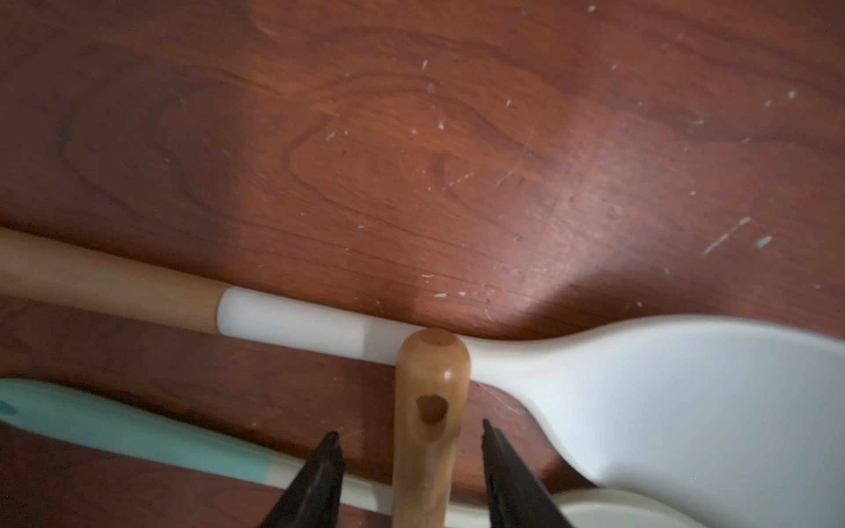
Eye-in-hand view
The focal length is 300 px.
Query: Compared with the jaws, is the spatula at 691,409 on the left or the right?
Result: Hmm, right.
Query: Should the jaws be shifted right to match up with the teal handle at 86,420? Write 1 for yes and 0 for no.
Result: 0
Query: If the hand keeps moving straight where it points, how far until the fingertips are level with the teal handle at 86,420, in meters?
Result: 0.021 meters forward.
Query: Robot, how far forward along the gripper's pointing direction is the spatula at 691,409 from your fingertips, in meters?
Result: Something like 0.015 meters.
